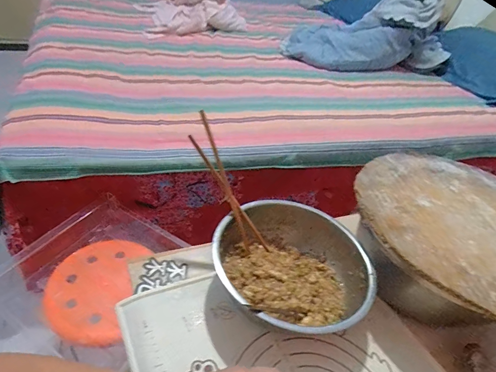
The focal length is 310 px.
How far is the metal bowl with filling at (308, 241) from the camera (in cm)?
48.3
